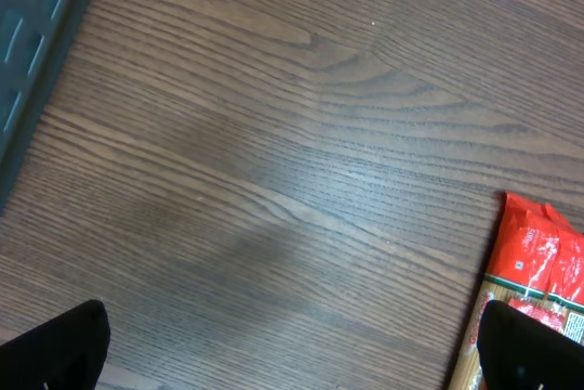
The pasta packet at 546,265, relative to the gripper: left side or right side?
=> Right.
Question for the scene: gripper goes 0.079 m ahead in its facing direction — is the pasta packet at 546,265 still beyond it?
=> Yep.
